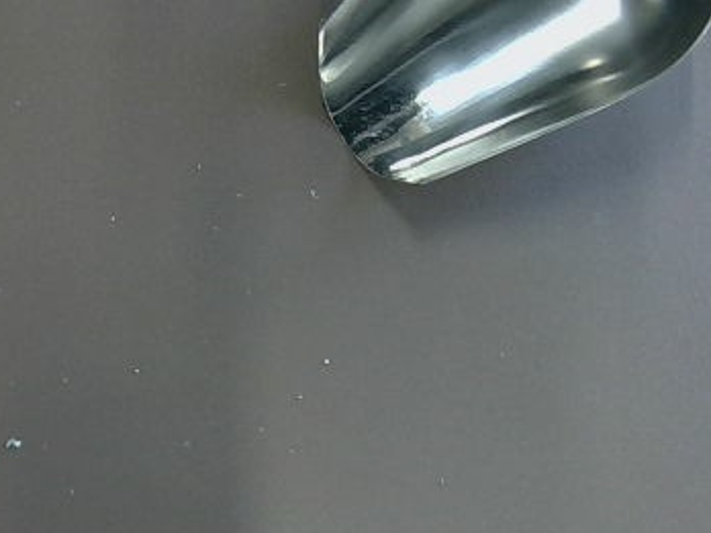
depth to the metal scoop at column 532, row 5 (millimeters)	334
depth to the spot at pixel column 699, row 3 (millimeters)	322
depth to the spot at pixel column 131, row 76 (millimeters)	361
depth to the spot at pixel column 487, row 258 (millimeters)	353
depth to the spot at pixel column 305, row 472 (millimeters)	348
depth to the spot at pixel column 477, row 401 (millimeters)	349
